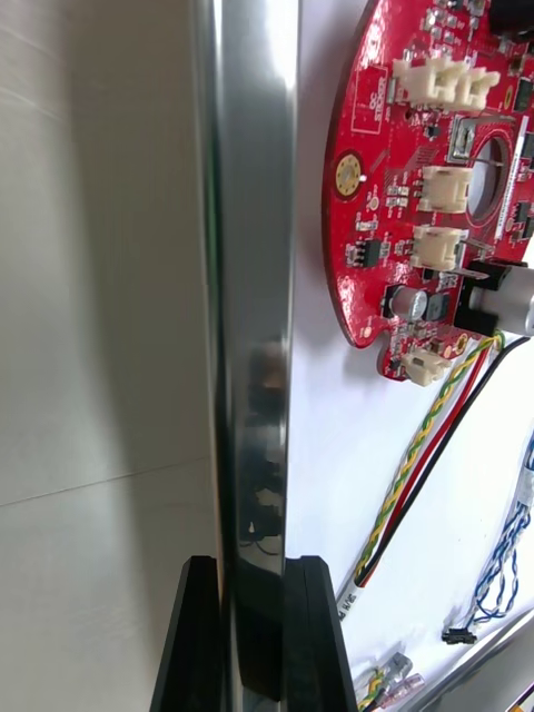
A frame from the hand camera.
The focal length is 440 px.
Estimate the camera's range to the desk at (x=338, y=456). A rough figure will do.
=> 16 cm
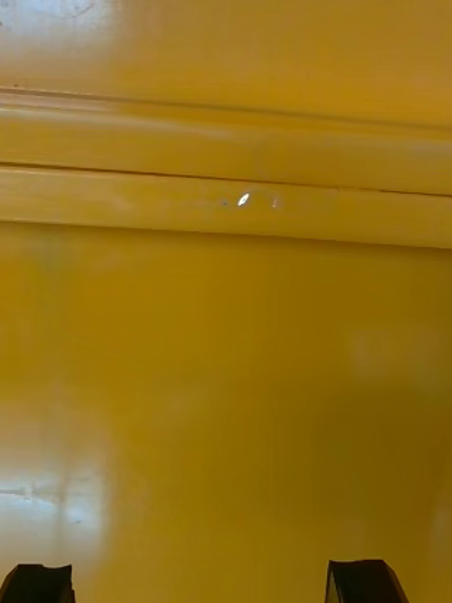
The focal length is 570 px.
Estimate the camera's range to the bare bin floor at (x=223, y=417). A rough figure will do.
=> 25 cm
